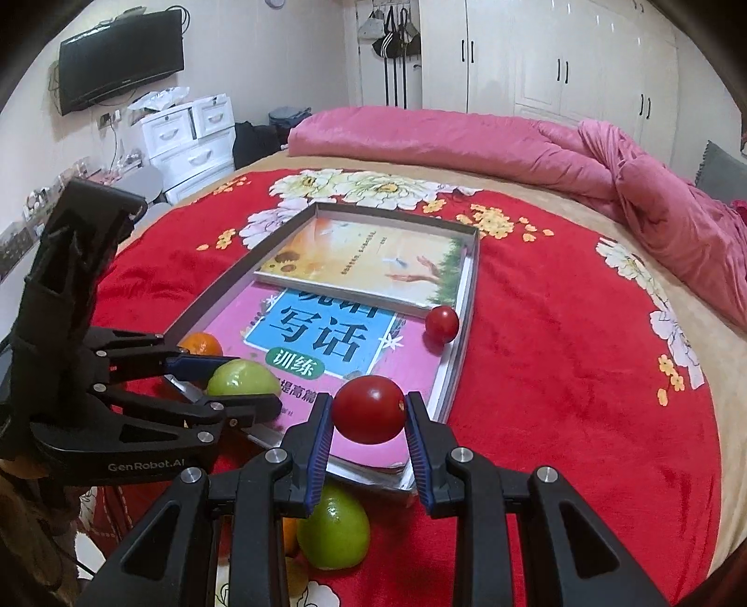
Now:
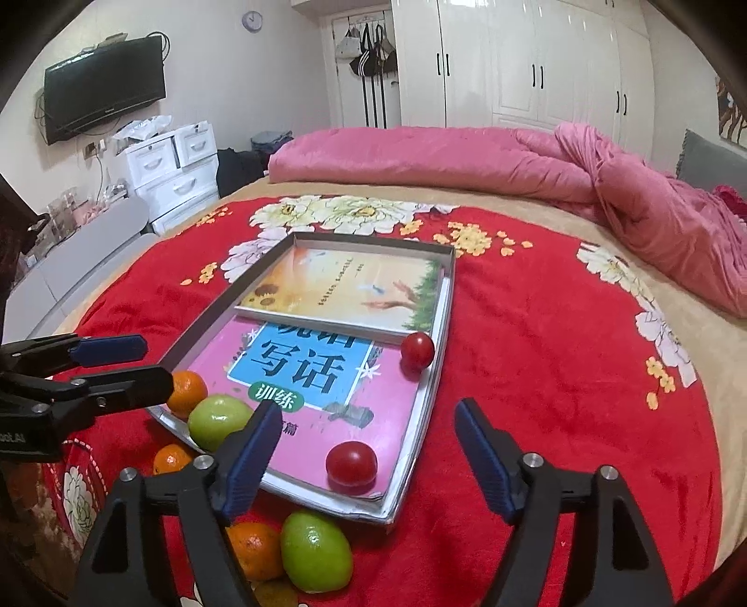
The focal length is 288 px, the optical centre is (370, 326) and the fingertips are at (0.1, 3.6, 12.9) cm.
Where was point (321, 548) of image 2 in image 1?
[341, 521]
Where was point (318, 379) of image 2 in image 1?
[339, 347]
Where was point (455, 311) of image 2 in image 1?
[477, 290]
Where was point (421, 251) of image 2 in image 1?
[444, 230]
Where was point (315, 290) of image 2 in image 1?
[337, 260]
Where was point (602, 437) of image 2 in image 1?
[614, 427]
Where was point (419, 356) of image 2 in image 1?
[444, 329]
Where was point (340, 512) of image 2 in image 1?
[361, 483]
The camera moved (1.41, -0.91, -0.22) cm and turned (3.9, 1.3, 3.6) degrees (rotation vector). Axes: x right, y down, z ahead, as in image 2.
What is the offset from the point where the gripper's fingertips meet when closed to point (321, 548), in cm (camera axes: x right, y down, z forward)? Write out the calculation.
In image 1: (341, 521)
Lens distortion: too large to triangulate
Depth ~ 11.3 cm
Right of the camera ~ -2.5 cm
Down from the camera ~ 11.3 cm
From the fingertips = (right, down, depth) - fingertips = (-2.5, 11.3, 11.3) - (0.1, 3.6, 12.9) = (-2.6, 7.7, -1.6) cm
Between the fingers? no
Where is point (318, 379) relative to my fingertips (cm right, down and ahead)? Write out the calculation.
In image 1: (339, 347)
Lens distortion: too large to triangulate
Depth ~ 22.7 cm
Right of the camera = (x - centre x) * depth / focal length = (318 - 370) * 22.7 / 288 = -4.1 cm
Down from the camera = (y - centre y) * depth / focal length = (379 - 326) * 22.7 / 288 = 4.2 cm
From the fingertips = (right, down, depth) - fingertips = (-4.1, 4.2, 22.7) - (0.1, 3.6, 12.9) = (-4.2, 0.6, 9.8) cm
Between the fingers? no
